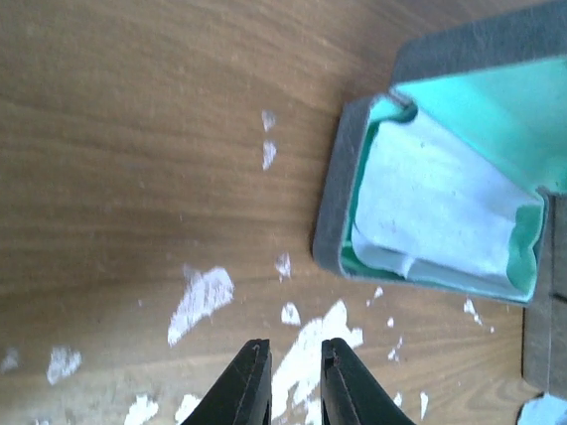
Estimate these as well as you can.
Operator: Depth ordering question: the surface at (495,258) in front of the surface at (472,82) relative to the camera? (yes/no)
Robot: no
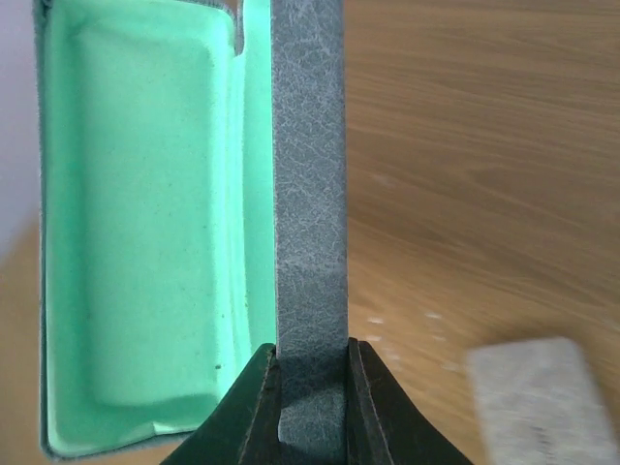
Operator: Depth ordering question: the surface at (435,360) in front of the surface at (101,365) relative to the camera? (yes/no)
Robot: no
